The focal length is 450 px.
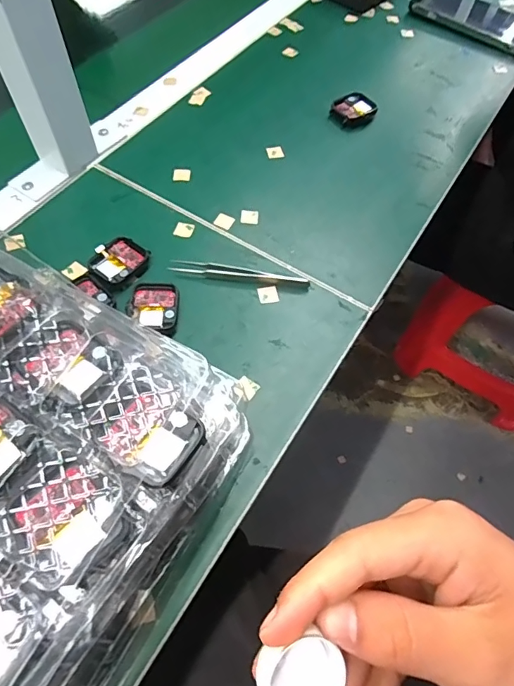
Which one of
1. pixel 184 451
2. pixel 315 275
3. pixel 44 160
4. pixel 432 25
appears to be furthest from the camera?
pixel 432 25

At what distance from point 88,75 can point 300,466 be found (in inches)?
44.33

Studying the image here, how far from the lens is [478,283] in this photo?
0.74 m

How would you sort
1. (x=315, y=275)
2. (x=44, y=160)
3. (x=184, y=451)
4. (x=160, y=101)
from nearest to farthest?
1. (x=184, y=451)
2. (x=315, y=275)
3. (x=44, y=160)
4. (x=160, y=101)

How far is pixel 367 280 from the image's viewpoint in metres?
0.38

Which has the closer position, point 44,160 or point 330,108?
point 44,160

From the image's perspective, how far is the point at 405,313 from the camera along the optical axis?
1.22 meters

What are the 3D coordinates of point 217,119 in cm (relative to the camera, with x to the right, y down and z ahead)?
(-4.2, -23.8, 48.1)

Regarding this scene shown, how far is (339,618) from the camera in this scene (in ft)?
0.55

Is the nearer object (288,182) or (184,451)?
(184,451)

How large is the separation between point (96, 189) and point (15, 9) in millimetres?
139

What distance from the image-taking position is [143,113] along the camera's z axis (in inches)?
18.63

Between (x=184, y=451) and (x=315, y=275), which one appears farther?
(x=315, y=275)

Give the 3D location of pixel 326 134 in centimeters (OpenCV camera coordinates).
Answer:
(7.3, -21.9, 47.4)

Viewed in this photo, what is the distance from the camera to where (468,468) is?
1.04 metres

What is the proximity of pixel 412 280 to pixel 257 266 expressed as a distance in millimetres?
957

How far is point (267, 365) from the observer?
33.6 cm

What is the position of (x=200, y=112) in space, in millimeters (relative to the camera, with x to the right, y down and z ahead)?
(-61, -248, 484)

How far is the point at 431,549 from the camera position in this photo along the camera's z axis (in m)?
0.17

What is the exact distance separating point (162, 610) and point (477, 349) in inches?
45.31

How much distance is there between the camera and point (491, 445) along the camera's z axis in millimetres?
1076

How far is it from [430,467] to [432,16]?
859 millimetres

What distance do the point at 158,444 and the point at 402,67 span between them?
54.4cm
